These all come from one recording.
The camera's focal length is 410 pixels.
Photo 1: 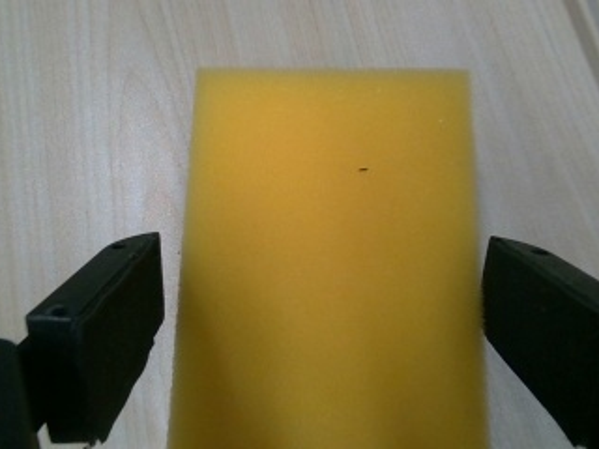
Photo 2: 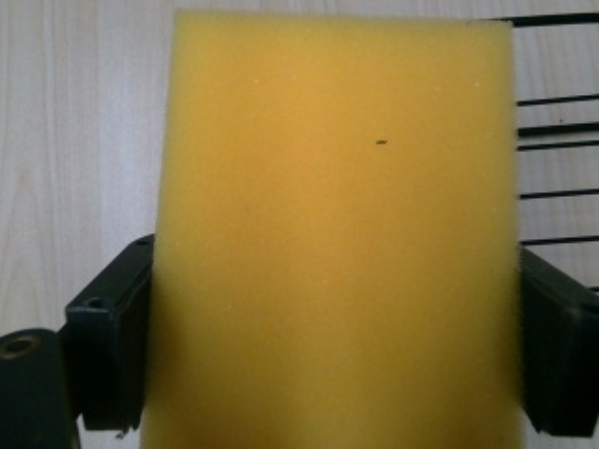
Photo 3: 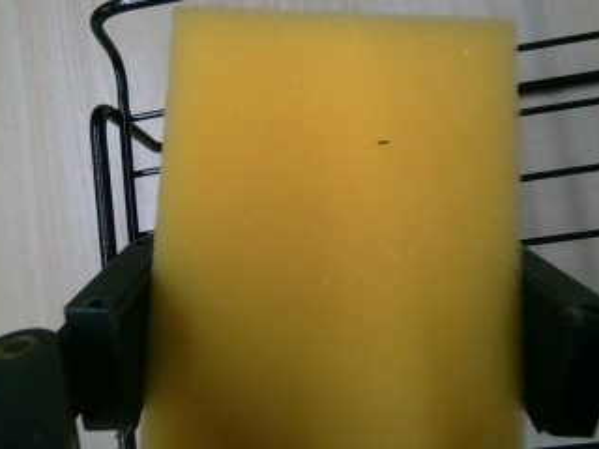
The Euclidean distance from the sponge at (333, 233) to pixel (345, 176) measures 9mm.
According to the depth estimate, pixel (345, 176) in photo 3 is 66mm from the camera.
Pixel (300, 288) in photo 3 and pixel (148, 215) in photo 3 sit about 105mm from each other.
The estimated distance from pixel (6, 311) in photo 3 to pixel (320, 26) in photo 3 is 157mm.
